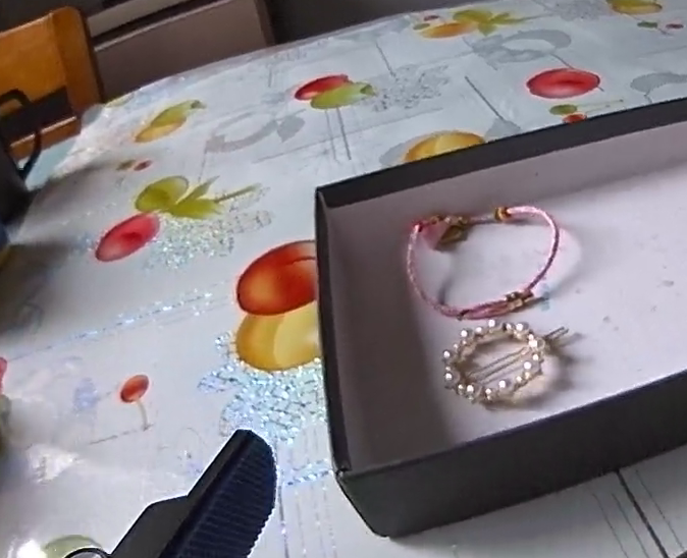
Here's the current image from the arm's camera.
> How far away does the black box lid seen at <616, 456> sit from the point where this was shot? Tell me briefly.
17.7 cm, roughly.
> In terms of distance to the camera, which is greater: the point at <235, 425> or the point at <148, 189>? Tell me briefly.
the point at <148, 189>
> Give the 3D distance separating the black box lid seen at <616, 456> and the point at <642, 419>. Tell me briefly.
1.9 cm or so.
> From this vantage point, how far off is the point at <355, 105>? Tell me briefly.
48.6 cm, roughly.
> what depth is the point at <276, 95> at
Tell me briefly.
Depth: 56.0 cm.
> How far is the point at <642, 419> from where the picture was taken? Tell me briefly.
Roughly 16.6 cm from the viewpoint.
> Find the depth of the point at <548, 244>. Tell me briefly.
Close to 28.0 cm.
